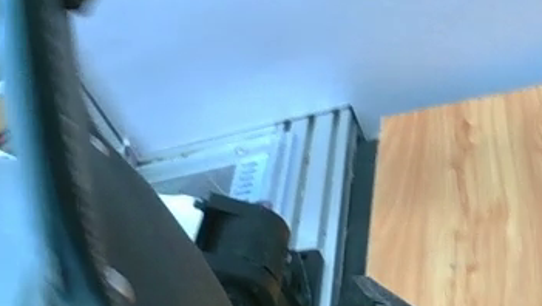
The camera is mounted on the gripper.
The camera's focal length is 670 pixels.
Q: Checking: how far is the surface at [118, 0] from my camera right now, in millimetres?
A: 718 millimetres from the camera.
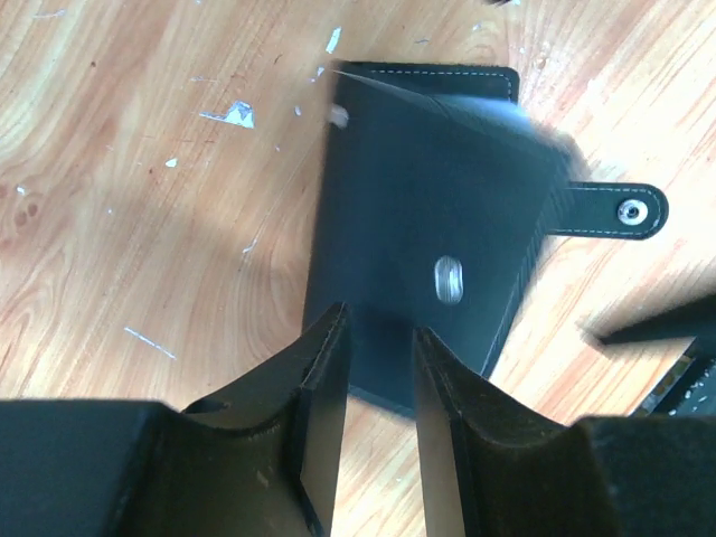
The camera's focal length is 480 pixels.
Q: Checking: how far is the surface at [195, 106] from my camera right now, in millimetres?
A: 166 millimetres from the camera.
